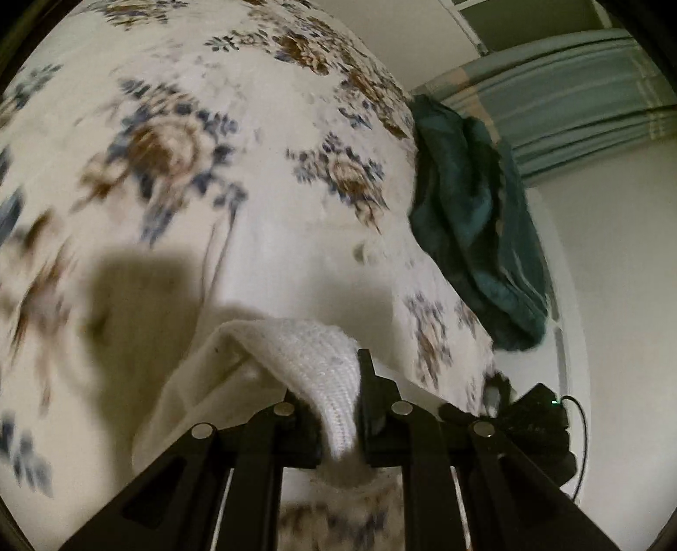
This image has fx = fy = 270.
Give the pixel coordinates of the flowered bedspread. Write null for anything that's not in the picture. (198, 156)
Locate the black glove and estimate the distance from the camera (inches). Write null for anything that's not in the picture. null
